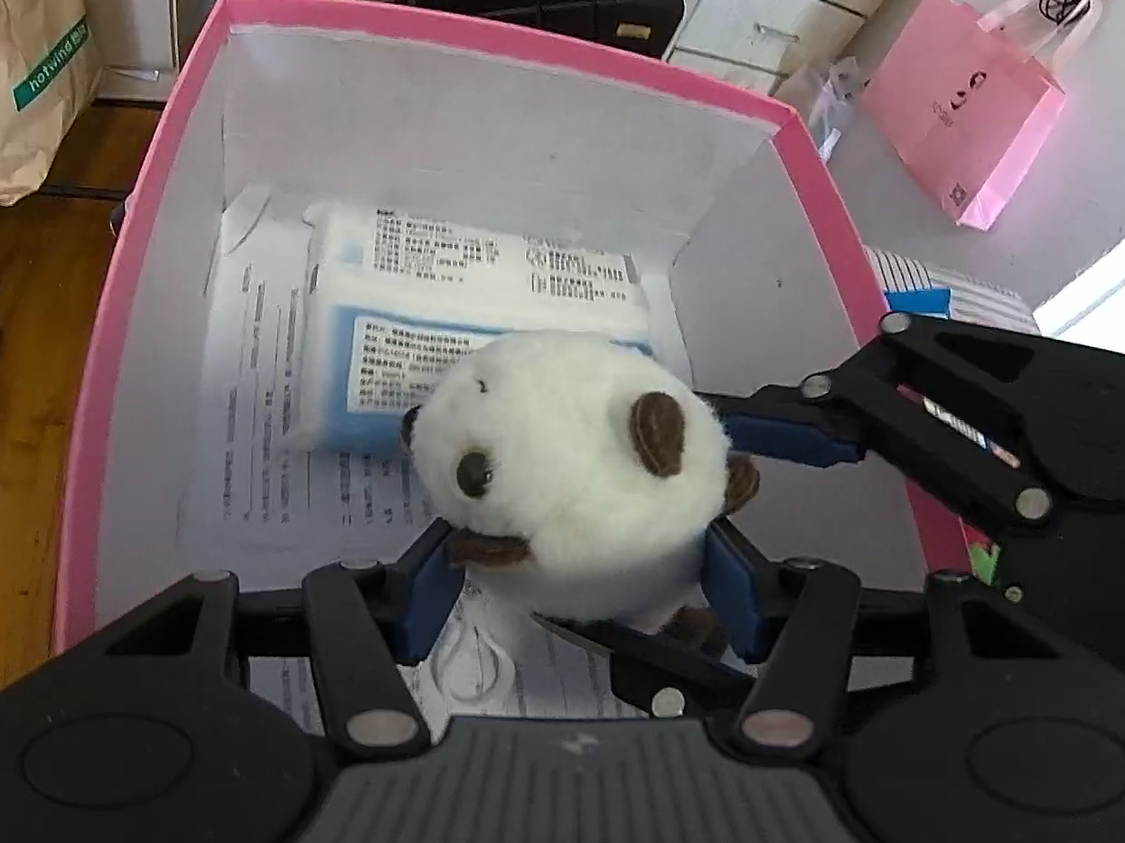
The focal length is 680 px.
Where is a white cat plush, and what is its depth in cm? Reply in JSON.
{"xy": [579, 473], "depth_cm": 13.1}
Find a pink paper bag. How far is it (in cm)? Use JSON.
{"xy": [966, 102], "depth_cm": 80.4}
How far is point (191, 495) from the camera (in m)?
0.188
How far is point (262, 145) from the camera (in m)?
0.207
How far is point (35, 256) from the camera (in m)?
0.811
